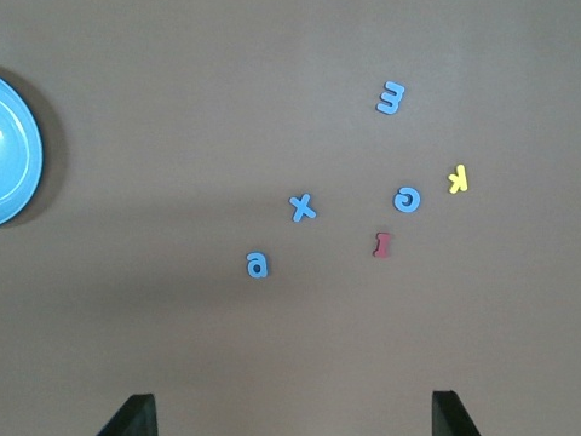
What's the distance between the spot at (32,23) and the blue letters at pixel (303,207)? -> I'd say 383 millimetres.
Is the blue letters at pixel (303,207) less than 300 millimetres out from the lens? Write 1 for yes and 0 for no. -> 0
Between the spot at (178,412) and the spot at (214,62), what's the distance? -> Approximately 463 millimetres.
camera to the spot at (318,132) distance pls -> Depth: 578 millimetres.
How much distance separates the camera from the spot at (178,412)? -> I'd say 647 millimetres.
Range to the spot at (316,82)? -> The spot at (316,82) sits about 568 millimetres away.
